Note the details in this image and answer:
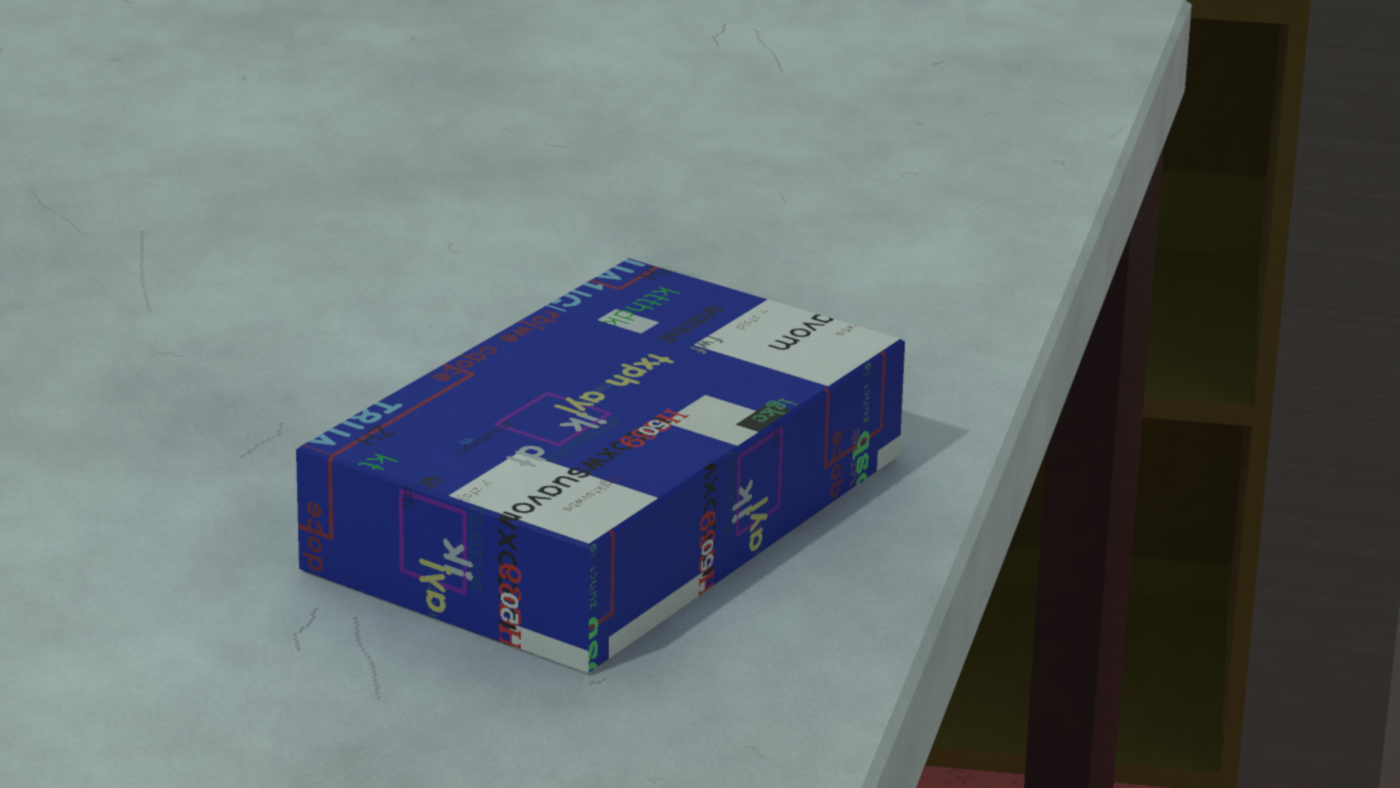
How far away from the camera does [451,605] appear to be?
0.783 metres

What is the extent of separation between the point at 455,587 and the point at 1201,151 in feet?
5.734

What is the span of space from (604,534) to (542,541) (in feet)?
0.040

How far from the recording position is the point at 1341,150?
1672 mm

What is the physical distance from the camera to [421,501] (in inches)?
30.59

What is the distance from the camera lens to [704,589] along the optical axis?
2.618 ft

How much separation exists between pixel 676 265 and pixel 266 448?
0.132 metres

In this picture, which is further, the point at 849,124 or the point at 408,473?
the point at 849,124

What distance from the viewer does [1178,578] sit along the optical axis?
2.611 m

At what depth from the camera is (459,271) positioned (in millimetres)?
938

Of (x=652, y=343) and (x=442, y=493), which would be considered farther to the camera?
(x=652, y=343)

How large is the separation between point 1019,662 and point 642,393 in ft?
5.720

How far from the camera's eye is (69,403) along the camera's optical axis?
87.0cm

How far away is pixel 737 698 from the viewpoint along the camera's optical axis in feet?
2.501

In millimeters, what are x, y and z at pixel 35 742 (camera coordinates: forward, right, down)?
(742, -123, 65)

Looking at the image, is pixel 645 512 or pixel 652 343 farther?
pixel 652 343

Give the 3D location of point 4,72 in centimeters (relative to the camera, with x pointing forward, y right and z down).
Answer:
(104.5, -18.2, -8.4)
